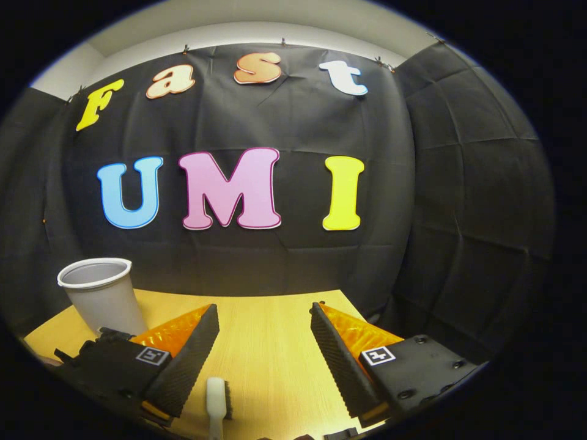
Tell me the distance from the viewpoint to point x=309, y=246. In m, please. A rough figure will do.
0.72 m
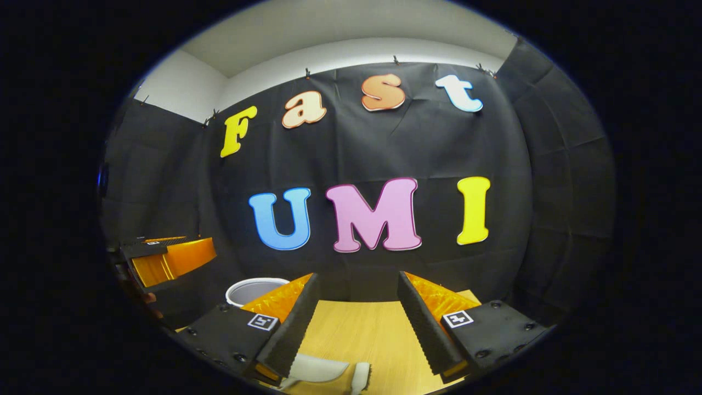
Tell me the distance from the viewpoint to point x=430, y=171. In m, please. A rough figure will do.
0.47 m
